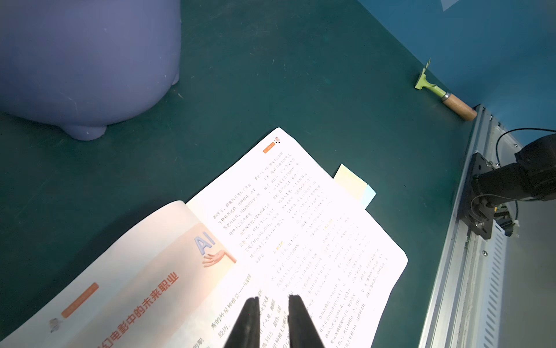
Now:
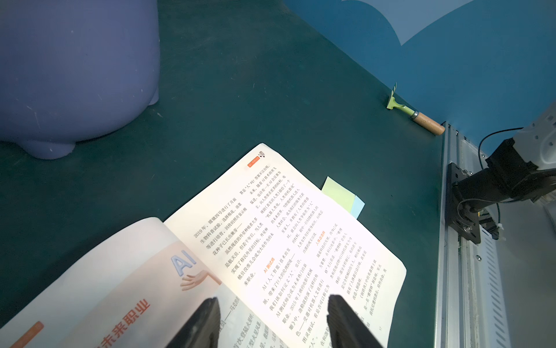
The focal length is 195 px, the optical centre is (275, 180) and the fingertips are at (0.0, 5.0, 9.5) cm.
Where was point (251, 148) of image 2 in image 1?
[267, 132]
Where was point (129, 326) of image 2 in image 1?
[163, 292]
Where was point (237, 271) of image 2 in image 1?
[249, 251]
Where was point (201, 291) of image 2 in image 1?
[220, 268]
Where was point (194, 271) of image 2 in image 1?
[213, 251]
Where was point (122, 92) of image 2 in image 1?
[148, 79]
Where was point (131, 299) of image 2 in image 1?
[163, 271]
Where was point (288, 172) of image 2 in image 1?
[302, 159]
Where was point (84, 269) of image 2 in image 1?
[126, 244]
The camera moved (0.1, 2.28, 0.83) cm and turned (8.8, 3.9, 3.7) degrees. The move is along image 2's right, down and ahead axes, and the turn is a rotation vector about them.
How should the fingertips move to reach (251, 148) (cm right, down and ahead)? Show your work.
Same point in image 1: (267, 132)
Lens distortion: small, but non-square pixels can throw off triangulation
Estimated depth: about 26.3 cm
Right of the camera = (x - centre x) * depth / focal length = (251 - 275) * 26.3 / 195 = -3.2 cm
Down from the camera = (y - centre y) * depth / focal length = (148 - 180) * 26.3 / 195 = -4.3 cm
From the fingertips = (right, down, depth) - fingertips = (-3.2, -4.3, 26.3) - (0.0, 5.0, 9.5) = (-3.2, -9.3, 16.8) cm
Between the fingers? no
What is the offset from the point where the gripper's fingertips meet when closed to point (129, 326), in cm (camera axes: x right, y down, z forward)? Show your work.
Same point in image 1: (163, 292)
Lens distortion: small
With the camera's turn undone = (163, 292) rotated by (-8.8, -3.9, -3.7) degrees = (140, 352)
Parallax in y = 352 - 326 = 26 px
Pixels from centre = 352 - 180 = 172 px
Depth = (focal length * move down - pixels from centre * move ahead) / parallax = (195 * 2.28 - 172 * 0.83) / 26 = (444.6 - 142.76) / 26 = 301.84 / 26 = 11.6 cm
Right of the camera: about -8.7 cm
Down from the camera: about 8.1 cm
From the fingertips = (right, down, depth) - fingertips = (-8.7, 8.1, 11.6) - (0.0, 5.0, 9.5) = (-8.7, 3.1, 2.1) cm
Between the fingers? no
